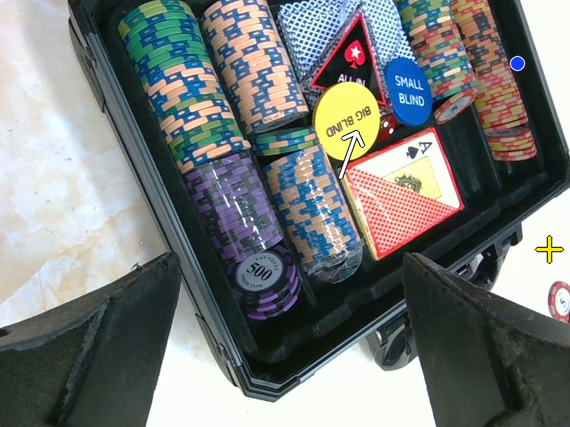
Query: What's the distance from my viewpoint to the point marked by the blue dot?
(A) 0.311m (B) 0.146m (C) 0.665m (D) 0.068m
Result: A
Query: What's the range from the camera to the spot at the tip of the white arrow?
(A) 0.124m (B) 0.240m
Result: B
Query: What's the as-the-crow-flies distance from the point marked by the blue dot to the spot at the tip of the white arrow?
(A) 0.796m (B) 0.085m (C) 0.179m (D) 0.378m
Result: C
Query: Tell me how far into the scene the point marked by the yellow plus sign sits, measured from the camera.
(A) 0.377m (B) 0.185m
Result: A
